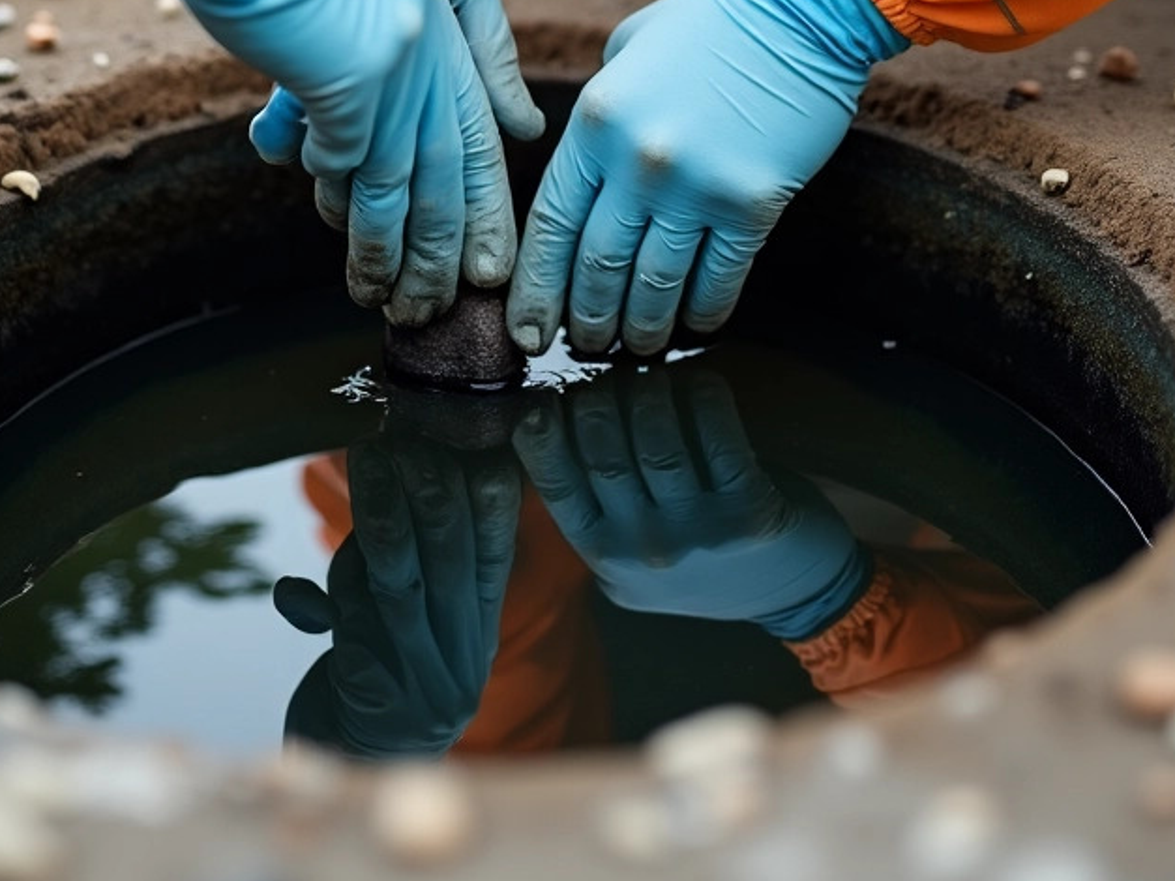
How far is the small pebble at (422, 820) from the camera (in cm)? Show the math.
Edge pixels: (368, 812), (476, 812)
True size ≈ 4.1 cm
Apparent size = 476 - 368 = 108 px
Focal length ≈ 1830 px
Distance from the camera = focal length · true size / apparent size = 1830 · 4.1 / 108 = 69.5 cm
